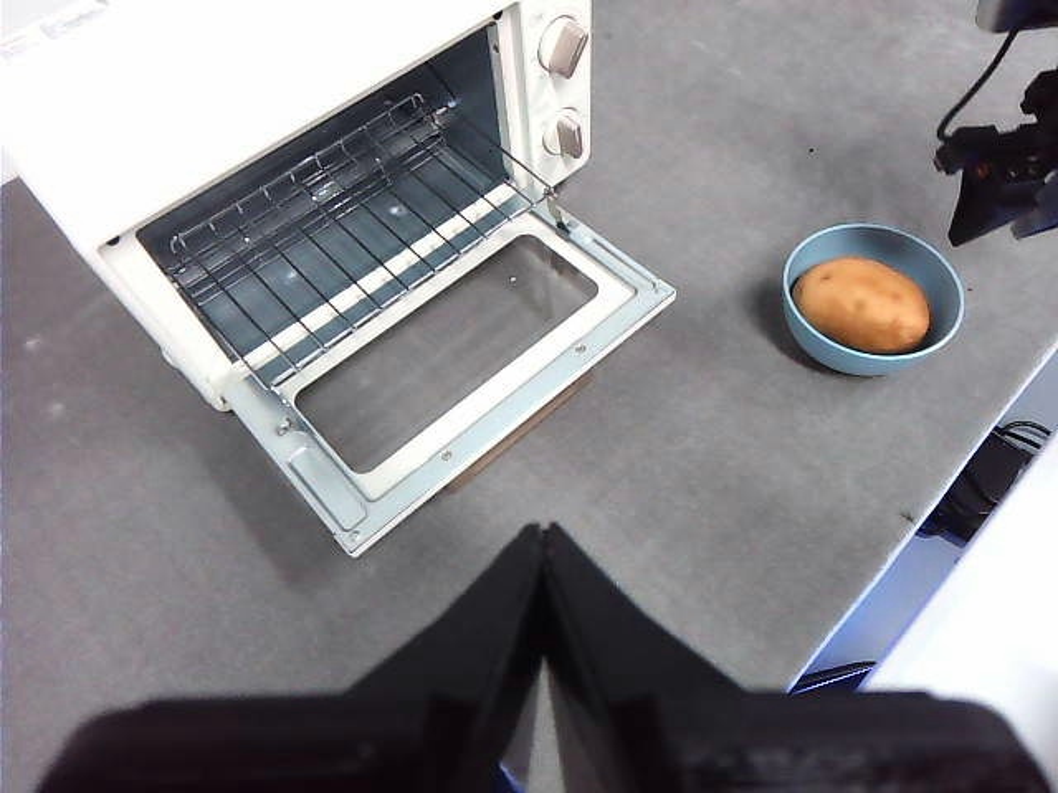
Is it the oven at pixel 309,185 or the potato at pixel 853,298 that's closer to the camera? The potato
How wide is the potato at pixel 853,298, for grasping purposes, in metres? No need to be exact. 0.06 m
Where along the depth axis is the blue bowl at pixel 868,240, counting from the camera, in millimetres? 564 mm
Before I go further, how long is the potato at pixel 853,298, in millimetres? 91 mm
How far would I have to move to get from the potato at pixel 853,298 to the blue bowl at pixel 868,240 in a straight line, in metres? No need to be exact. 0.07 m
